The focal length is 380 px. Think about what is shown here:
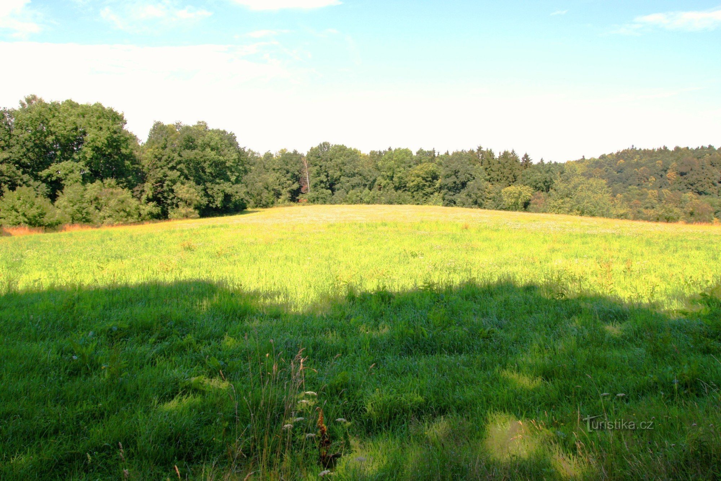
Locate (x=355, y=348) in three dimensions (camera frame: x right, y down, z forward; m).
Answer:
(-0.07, 1.44, 5.11)

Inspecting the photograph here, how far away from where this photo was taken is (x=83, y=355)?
4.43 meters

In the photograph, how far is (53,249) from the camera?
16609mm

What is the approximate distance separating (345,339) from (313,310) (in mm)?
1657

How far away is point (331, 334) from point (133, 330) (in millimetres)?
2894

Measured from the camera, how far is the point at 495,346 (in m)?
5.11

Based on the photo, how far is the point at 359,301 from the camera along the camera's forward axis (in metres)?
7.33

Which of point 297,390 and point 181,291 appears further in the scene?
point 181,291

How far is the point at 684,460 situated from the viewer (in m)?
2.52

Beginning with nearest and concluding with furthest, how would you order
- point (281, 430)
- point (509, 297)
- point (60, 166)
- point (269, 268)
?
point (281, 430)
point (509, 297)
point (269, 268)
point (60, 166)

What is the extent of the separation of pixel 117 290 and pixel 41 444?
5770 millimetres

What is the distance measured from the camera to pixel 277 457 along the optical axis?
2.86 m

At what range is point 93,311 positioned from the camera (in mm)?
6461

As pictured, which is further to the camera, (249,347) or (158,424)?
(249,347)

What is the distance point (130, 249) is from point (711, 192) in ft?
310

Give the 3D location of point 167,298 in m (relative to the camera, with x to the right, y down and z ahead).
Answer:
(-3.78, 1.13, 7.50)

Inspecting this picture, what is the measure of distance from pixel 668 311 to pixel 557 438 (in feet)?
15.3

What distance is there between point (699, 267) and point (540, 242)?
7.17m

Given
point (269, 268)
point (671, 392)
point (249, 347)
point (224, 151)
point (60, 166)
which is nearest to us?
point (671, 392)

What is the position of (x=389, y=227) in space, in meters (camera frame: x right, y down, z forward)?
(2.04, -0.94, 26.91)

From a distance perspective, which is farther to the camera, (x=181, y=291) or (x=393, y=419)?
(x=181, y=291)

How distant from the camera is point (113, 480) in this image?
2756 millimetres

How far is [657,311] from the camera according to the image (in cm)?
627
